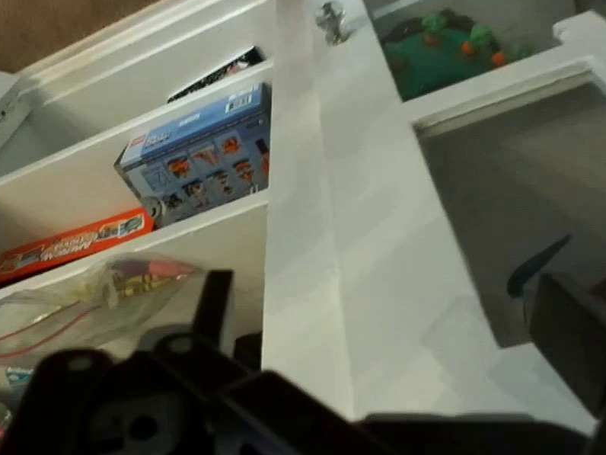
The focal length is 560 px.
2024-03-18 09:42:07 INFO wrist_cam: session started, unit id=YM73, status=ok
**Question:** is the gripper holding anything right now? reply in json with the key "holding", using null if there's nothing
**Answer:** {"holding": null}

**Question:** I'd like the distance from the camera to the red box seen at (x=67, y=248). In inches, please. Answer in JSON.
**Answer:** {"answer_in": 30.0}

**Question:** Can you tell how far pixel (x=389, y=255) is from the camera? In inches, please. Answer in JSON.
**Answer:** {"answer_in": 11.4}

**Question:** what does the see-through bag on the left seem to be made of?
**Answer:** it looks like it's made of clear plastic.

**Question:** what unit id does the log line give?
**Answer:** YM73

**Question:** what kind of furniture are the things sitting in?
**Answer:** a white shelving unit

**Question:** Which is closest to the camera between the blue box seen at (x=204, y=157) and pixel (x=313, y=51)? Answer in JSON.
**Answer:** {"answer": "pixel (x=313, y=51)"}

